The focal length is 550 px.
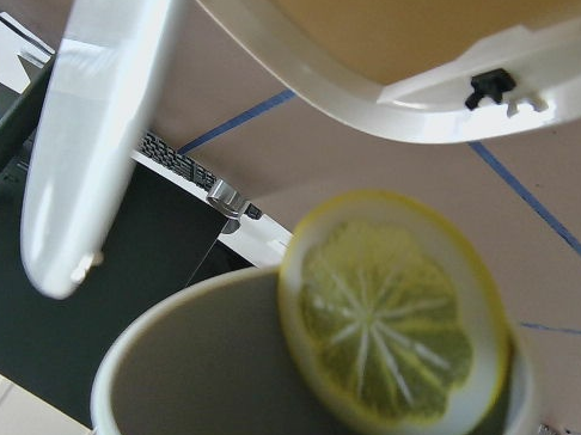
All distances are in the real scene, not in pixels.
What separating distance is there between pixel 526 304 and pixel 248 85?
1.270 ft

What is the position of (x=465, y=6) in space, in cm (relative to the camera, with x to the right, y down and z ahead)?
(9.4, -11.3, 30.0)

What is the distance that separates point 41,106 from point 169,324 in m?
0.624

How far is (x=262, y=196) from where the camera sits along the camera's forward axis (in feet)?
2.361

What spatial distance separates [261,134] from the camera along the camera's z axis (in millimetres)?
563

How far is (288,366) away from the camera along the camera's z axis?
16.5cm

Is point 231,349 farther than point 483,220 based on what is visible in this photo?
No

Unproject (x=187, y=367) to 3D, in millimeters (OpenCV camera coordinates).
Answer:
(-27, 39, 143)

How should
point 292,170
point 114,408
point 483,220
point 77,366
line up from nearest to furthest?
point 114,408
point 483,220
point 292,170
point 77,366

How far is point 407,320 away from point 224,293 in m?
0.051

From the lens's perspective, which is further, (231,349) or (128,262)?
(128,262)

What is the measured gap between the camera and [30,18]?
60.2cm

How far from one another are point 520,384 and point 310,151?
43.2 centimetres

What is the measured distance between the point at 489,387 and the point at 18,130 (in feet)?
2.219

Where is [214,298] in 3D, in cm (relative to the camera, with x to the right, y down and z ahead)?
(-2.2, 2.3, 15.6)

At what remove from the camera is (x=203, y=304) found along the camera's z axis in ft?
0.503

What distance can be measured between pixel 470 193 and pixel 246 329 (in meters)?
0.356

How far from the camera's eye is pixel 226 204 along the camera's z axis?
76.4 centimetres

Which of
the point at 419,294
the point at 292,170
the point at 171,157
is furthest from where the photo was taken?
the point at 171,157

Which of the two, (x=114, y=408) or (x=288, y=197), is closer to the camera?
(x=114, y=408)

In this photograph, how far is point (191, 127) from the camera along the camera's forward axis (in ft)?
2.076

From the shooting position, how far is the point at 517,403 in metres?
0.122

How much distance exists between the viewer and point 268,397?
6.24 inches
